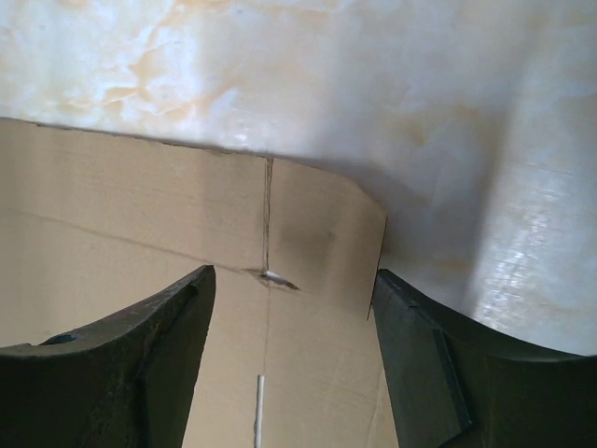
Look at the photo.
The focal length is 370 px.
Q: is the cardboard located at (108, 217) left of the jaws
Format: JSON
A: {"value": true}
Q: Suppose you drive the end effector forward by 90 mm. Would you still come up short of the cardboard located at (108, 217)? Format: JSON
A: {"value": false}
